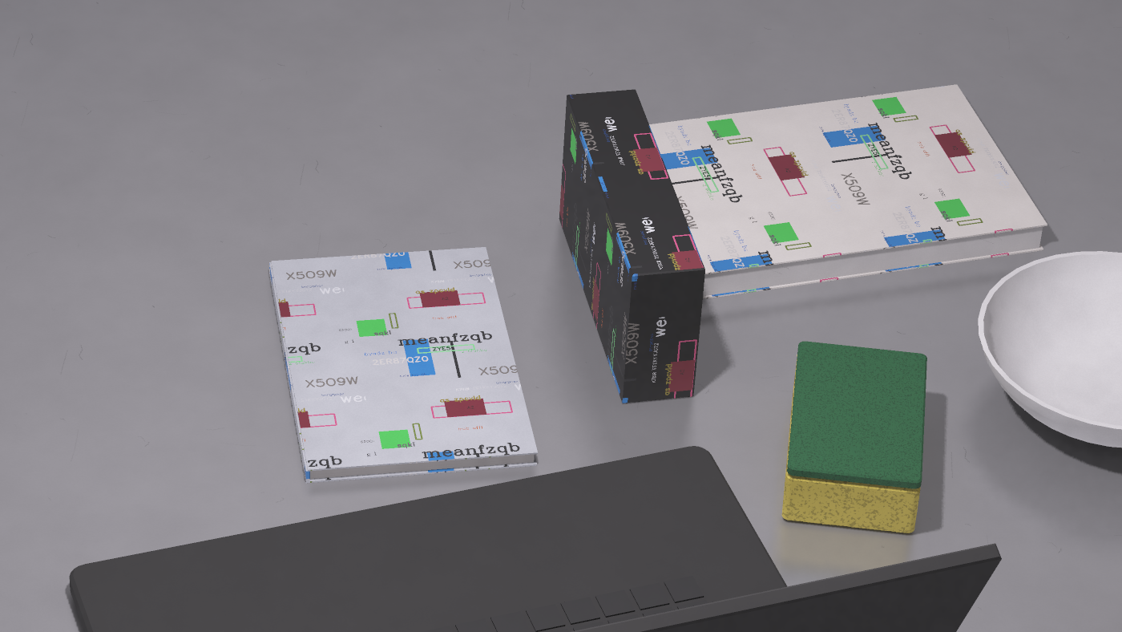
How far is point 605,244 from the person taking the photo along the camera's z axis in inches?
78.46

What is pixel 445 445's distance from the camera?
6.359ft

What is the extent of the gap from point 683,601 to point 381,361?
25.0 cm

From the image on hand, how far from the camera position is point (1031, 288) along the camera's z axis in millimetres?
2038

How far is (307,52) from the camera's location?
7.354 feet

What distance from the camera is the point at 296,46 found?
2.246 metres

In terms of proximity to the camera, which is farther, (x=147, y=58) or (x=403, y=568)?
(x=147, y=58)

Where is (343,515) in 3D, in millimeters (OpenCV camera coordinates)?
(-115, 105, 1886)

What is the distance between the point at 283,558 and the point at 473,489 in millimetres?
114

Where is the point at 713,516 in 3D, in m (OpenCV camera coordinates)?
(0.081, 0.107, 1.900)

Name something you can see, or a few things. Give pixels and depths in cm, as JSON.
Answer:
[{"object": "book", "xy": [845, 190], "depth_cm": 212.3}]

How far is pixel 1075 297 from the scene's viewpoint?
80.67 inches

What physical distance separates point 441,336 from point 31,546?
27.4 centimetres

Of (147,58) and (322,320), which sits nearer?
(322,320)

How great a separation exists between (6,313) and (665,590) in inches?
16.94

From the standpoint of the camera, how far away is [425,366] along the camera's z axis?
1.990 m

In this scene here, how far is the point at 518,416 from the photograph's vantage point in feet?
6.432
